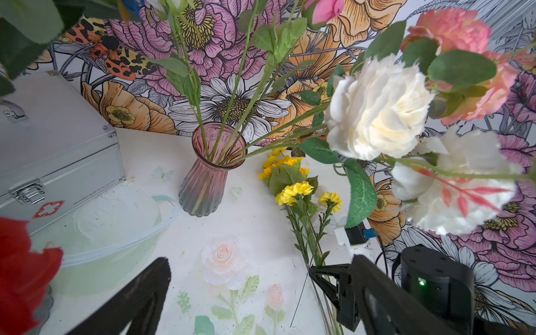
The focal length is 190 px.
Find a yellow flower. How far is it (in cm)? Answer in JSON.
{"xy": [332, 197], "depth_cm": 62.3}
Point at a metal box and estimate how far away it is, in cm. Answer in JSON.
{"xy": [60, 157], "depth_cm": 27.3}
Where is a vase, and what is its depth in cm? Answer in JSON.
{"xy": [203, 183], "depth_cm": 36.3}
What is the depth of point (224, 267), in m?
0.426
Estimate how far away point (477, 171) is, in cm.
10.8
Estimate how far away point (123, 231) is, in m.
0.382
